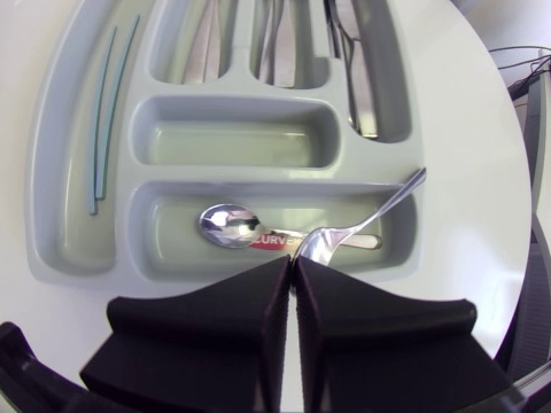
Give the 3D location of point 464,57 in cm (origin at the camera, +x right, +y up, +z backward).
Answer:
(26.8, 21.3, -25.6)

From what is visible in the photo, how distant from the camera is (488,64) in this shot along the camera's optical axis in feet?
0.890

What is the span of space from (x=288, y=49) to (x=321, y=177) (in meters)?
0.126

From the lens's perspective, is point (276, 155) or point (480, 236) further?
point (480, 236)

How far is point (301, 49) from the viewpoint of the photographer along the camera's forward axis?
194 millimetres

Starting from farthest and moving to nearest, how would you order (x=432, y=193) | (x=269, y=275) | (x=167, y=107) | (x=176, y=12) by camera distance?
(x=432, y=193)
(x=176, y=12)
(x=167, y=107)
(x=269, y=275)

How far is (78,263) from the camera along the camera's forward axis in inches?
5.90

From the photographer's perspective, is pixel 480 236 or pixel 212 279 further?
pixel 480 236

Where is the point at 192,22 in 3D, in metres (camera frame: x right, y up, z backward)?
(-0.079, 0.164, -0.185)

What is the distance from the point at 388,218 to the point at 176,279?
15.8 cm

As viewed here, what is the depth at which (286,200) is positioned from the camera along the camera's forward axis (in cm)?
17.9

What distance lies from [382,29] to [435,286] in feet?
0.809

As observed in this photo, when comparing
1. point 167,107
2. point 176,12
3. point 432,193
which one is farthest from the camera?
point 432,193

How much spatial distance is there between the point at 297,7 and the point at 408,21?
0.162 meters

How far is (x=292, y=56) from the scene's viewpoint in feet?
0.642

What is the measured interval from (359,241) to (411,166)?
6.8 cm

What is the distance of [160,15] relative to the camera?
132 mm

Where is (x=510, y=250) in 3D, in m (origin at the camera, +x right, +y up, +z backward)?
(0.304, -0.064, -0.235)

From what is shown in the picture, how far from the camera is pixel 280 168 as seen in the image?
148mm

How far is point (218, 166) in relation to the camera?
14.1 cm

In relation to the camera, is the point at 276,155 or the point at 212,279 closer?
the point at 212,279

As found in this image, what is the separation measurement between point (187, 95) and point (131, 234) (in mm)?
87

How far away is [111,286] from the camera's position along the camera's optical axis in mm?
130
